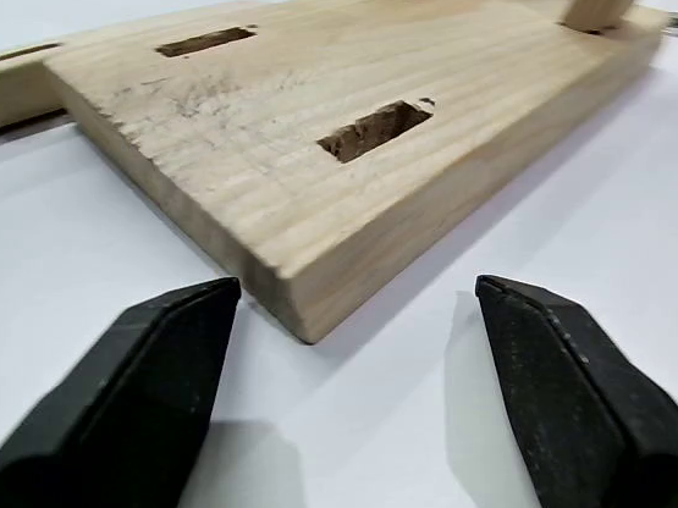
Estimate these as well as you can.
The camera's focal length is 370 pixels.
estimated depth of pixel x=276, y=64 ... 148 mm
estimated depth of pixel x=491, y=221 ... 125 mm
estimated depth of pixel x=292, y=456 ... 78 mm
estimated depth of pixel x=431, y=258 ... 115 mm
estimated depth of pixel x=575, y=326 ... 64 mm
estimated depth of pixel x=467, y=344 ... 94 mm
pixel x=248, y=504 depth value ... 72 mm
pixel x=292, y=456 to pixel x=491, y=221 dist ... 95 mm
